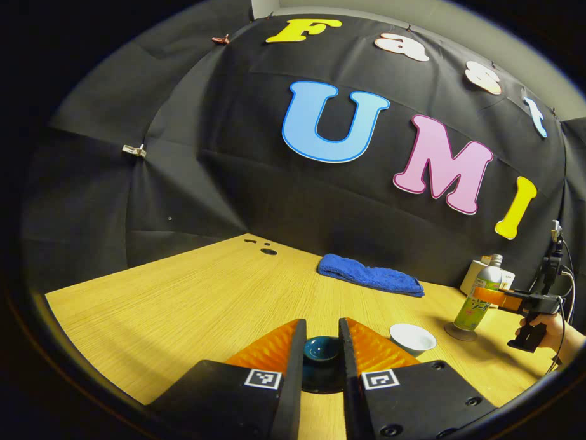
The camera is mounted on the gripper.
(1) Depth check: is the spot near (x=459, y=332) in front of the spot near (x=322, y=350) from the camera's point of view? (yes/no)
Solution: No
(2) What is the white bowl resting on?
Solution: The white bowl is on the wooden table.
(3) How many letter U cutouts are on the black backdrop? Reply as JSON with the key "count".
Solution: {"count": 1}
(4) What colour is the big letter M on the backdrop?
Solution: Pink
